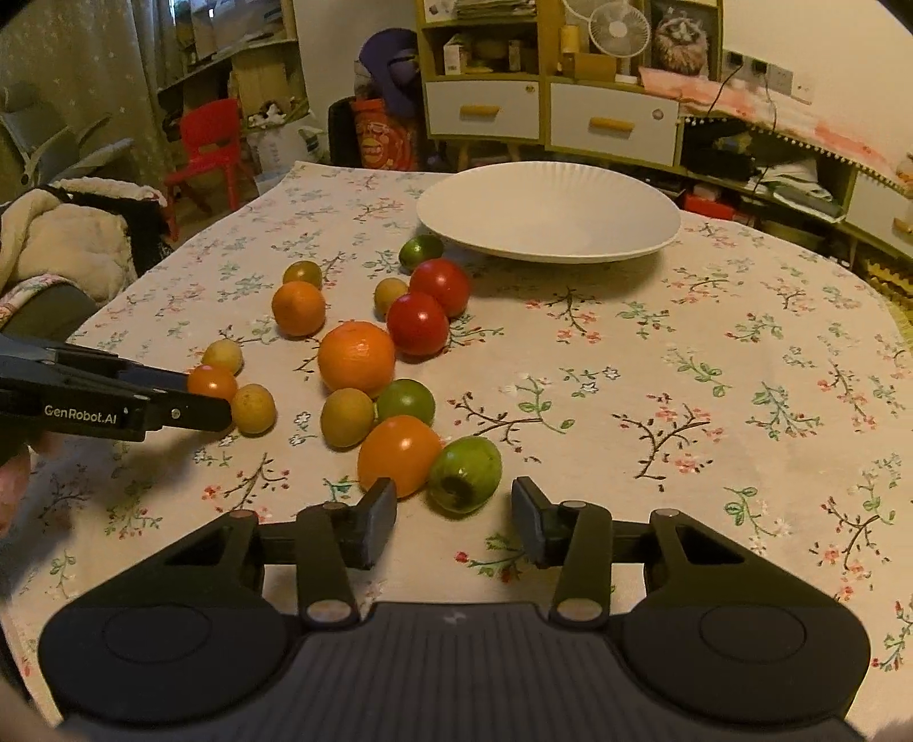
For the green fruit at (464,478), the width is 25mm.
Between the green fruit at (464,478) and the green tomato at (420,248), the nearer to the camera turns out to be the green fruit.
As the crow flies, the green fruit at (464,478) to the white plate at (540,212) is 288mm.
